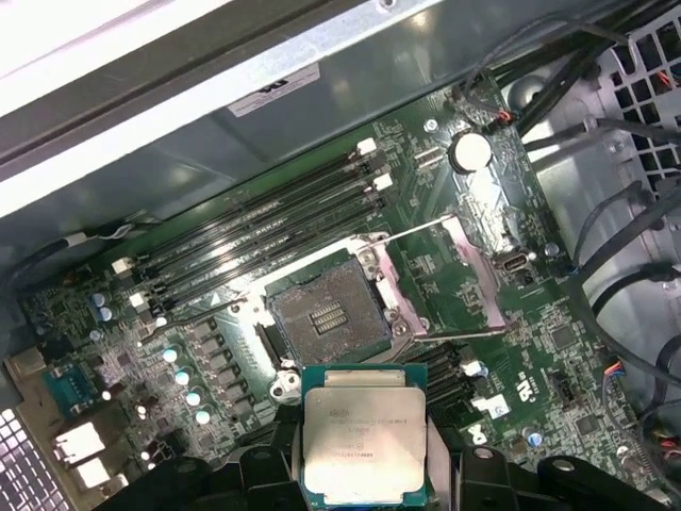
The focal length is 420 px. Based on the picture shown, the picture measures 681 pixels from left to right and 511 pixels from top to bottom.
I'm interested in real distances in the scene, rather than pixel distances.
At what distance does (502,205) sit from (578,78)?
0.087m

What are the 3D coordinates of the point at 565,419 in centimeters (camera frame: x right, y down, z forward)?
(13.9, 9.9, 25.8)

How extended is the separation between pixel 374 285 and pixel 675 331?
0.200 meters

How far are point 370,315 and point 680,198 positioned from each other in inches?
6.09

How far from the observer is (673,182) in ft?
0.767

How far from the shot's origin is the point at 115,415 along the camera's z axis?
24.7 centimetres

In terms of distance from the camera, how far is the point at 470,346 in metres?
0.253

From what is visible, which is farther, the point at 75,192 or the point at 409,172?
the point at 409,172

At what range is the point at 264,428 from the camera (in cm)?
25.7

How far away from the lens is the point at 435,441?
0.130 metres

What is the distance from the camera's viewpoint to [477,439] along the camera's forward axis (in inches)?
10.00

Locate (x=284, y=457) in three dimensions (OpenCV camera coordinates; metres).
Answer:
(-0.015, 0.051, 0.109)

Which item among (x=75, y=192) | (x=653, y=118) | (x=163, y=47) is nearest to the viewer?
(x=163, y=47)

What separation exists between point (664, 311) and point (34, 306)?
39.0 cm

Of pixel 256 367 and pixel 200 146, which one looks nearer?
pixel 200 146

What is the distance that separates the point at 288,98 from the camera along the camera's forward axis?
14.4cm

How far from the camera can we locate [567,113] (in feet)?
0.842

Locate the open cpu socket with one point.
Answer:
(327, 315)
